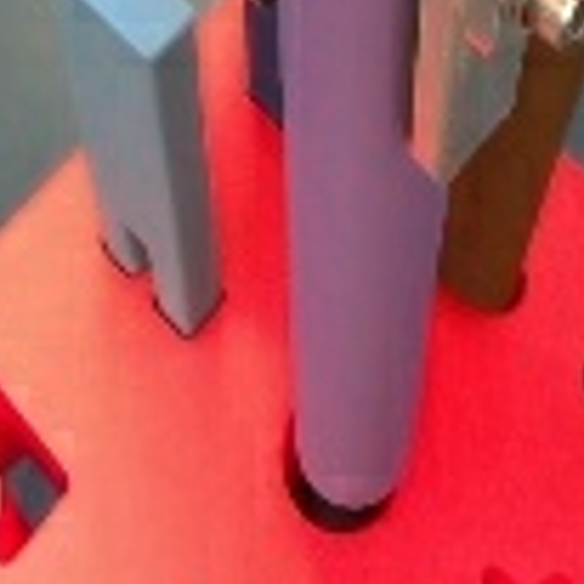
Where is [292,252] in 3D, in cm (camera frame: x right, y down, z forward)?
(0.0, -0.6, 17.6)

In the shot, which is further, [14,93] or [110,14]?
[14,93]

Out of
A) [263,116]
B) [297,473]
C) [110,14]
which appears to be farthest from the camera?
[263,116]

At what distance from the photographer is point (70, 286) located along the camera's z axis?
288 mm

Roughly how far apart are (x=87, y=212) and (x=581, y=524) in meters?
0.173

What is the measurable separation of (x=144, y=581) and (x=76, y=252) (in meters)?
0.085

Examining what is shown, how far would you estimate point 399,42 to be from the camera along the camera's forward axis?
0.413ft

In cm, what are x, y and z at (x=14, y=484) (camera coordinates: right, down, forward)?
(-9.4, 4.9, 31.0)

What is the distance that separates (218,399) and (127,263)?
44 mm

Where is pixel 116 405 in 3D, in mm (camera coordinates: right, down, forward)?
(-53, 25, 273)

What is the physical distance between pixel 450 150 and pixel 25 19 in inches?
12.14

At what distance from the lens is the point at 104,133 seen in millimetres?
237

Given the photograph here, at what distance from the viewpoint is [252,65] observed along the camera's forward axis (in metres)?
0.299

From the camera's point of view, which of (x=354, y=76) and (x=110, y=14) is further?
(x=110, y=14)

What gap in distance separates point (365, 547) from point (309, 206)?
0.396 feet

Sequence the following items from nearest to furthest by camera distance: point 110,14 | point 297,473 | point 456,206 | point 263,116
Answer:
point 110,14 < point 456,206 < point 297,473 < point 263,116

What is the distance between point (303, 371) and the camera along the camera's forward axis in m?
0.201

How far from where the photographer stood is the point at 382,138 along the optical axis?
0.457ft

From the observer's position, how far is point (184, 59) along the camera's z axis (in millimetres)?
204

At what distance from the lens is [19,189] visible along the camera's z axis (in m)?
0.360

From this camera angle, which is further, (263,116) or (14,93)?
(14,93)

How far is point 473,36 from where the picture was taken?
11.4cm

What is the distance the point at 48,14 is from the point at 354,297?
272 mm
